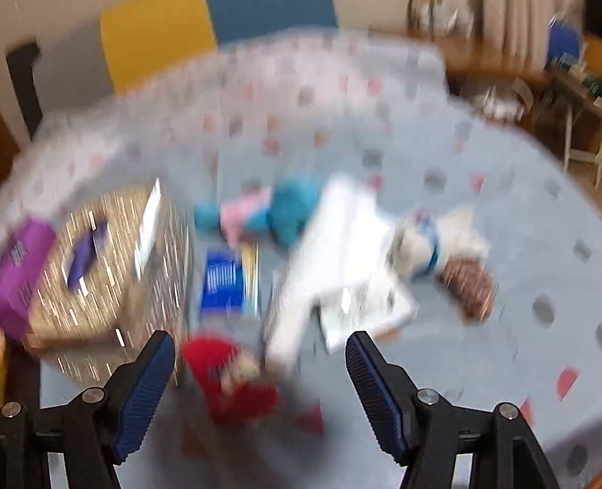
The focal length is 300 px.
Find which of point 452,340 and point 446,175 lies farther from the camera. point 446,175
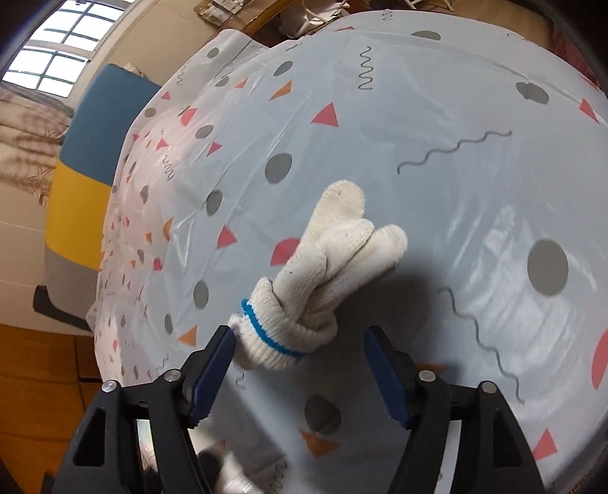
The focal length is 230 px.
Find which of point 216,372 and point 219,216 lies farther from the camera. point 219,216
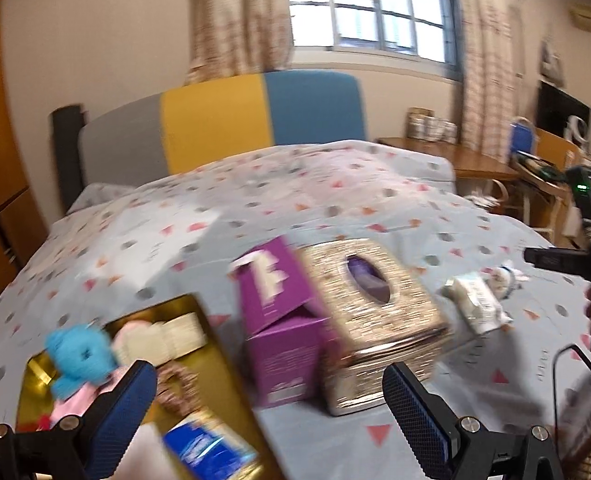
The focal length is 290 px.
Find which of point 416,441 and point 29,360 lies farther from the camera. point 29,360
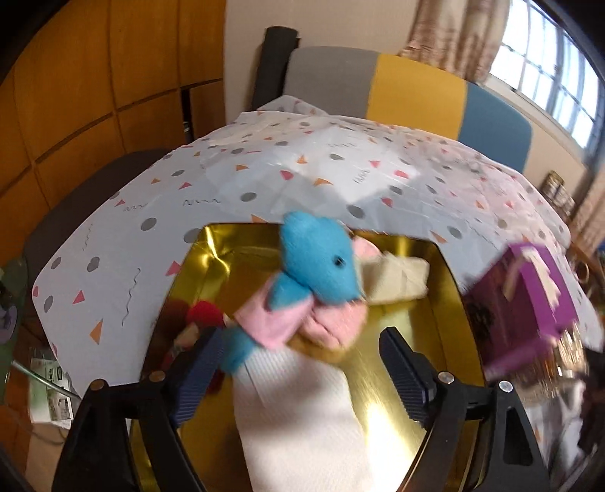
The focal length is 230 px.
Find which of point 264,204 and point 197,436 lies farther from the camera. point 264,204
